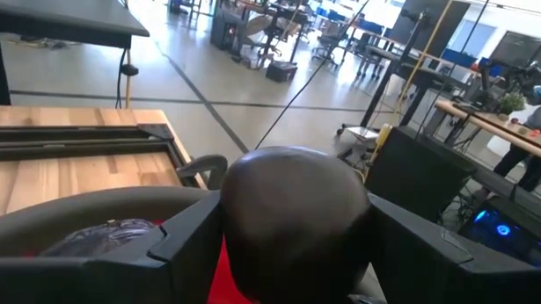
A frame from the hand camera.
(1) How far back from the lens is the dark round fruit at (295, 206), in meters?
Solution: 0.082
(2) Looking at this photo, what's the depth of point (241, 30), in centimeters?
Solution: 486.7
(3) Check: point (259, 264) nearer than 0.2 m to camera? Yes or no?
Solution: Yes
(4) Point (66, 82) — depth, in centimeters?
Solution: 256.3
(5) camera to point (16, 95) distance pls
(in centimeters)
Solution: 217.3
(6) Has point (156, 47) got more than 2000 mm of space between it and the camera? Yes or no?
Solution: Yes
